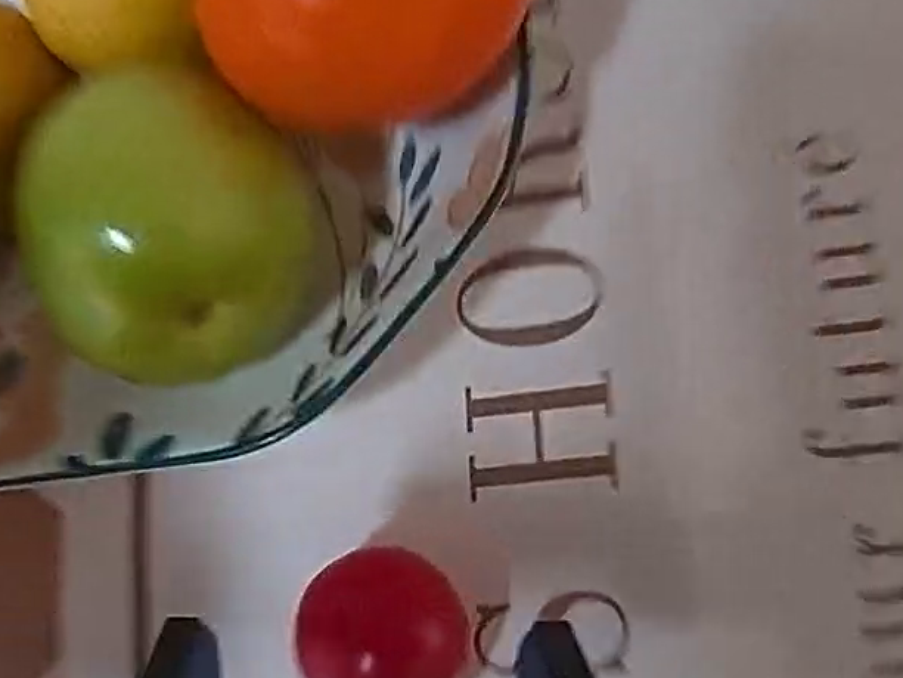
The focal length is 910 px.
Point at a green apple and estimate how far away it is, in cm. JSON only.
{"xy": [168, 217], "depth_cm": 14.3}
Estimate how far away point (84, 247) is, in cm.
14.6
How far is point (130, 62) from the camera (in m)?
0.156
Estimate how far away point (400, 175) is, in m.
0.178
